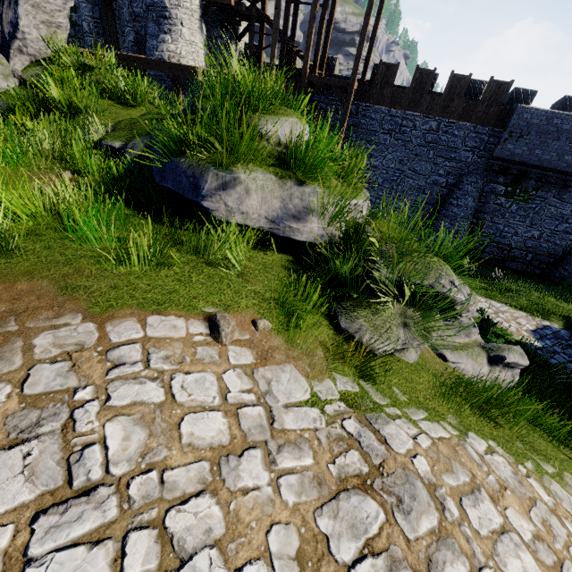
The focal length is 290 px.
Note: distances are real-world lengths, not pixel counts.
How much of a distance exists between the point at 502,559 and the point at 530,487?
1030 mm

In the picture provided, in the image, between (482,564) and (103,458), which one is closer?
(103,458)

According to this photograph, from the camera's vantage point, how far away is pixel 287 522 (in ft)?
5.71

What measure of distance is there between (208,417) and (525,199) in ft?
74.7

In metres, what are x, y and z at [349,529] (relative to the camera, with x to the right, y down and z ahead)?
(0.41, 1.58, 1.86)

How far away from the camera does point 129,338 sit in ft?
7.73

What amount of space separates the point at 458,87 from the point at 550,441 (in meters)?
19.1

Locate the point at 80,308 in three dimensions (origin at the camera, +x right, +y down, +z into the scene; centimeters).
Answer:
(-180, 20, 251)

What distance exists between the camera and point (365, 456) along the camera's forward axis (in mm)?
2236

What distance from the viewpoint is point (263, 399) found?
2393mm

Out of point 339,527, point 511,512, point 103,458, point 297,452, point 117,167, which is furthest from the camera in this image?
point 117,167

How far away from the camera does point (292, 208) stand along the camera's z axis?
400 cm

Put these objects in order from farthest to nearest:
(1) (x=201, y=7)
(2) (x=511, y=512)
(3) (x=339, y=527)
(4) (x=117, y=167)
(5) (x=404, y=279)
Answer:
(1) (x=201, y=7)
(4) (x=117, y=167)
(5) (x=404, y=279)
(2) (x=511, y=512)
(3) (x=339, y=527)

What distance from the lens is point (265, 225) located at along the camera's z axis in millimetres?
3857

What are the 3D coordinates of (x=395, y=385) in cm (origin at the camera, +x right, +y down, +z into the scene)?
(128, 116, 334)

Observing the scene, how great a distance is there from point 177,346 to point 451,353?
4.63 m

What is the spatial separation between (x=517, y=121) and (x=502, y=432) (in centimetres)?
1907

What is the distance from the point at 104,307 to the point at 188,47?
20.4 m

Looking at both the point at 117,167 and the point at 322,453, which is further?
the point at 117,167

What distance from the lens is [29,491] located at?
1.48 m

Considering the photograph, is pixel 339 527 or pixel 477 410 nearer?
pixel 339 527

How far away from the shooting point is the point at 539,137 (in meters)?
15.6

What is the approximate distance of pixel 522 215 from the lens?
18125mm
